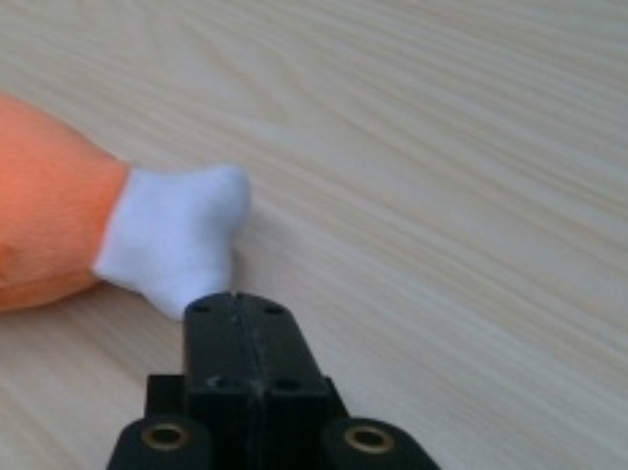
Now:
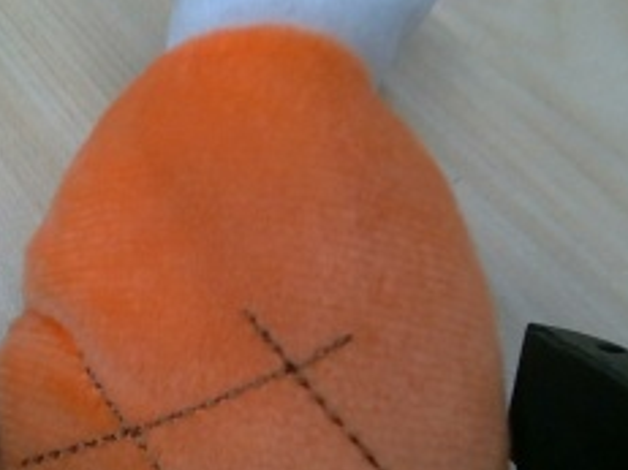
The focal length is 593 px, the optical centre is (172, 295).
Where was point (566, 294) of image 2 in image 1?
[171, 164]
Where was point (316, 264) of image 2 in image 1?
out of view
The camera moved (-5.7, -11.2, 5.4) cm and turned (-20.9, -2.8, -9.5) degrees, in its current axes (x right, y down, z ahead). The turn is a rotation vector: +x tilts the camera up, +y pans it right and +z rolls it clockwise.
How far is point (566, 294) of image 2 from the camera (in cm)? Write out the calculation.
Match in image 1: (171, 164)
Lens distortion: small
With the camera's turn undone = (171, 164) rotated by (20.9, 2.8, 9.5) degrees = (248, -90)
Disparity in y = -90 - 294 = -384 px
Pixels from centre = -90 - 295 = -385 px
Depth = (focal length * move down - pixels from centre * move ahead) / disparity = (593 * (-11.2) - (-385) * 5.4) / (-384) = (-6641.6 - (-2079)) / (-384) = -4562.6 / (-384) = 11.9 cm
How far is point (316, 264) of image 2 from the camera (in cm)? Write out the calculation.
Match in image 1: out of view, so can't triangulate
Estimated depth: about 7.4 cm
